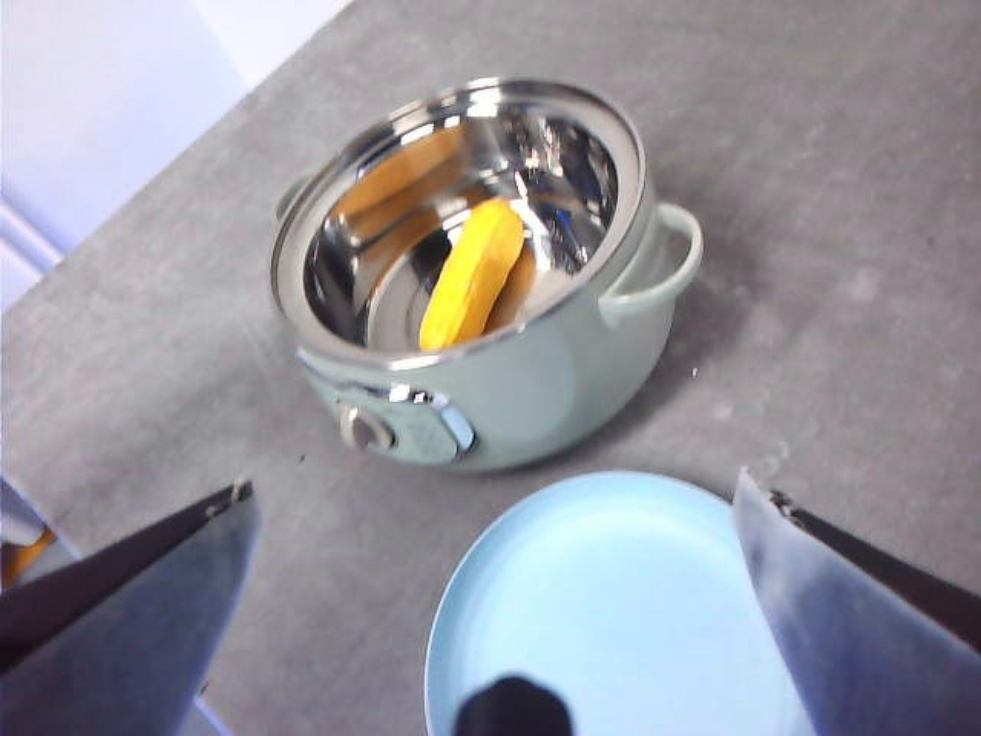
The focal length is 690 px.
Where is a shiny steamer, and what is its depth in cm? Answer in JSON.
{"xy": [506, 391], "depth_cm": 36.6}
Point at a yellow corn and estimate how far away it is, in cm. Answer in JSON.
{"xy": [471, 276], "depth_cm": 44.7}
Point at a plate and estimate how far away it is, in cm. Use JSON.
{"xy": [615, 612], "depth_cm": 37.6}
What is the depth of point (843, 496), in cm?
37.8
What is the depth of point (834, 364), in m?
0.424
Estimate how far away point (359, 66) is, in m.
0.839
